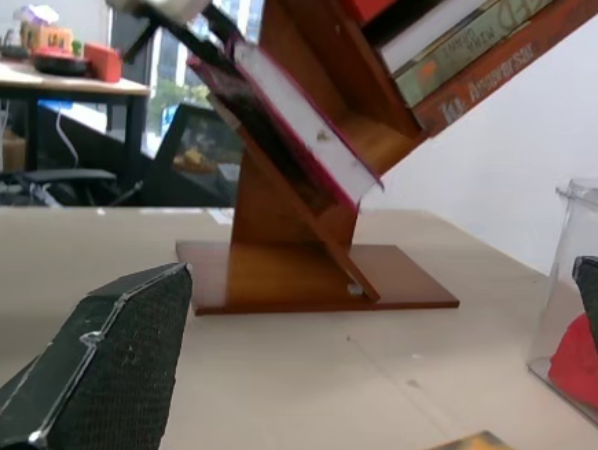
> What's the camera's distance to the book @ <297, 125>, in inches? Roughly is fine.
17 inches
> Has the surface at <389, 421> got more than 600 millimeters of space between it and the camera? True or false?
False
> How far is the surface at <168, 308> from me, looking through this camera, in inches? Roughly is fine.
4 inches
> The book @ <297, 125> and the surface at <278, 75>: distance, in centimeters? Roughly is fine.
4 centimeters
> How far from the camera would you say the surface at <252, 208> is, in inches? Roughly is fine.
26 inches
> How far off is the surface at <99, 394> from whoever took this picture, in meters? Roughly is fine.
0.07 meters
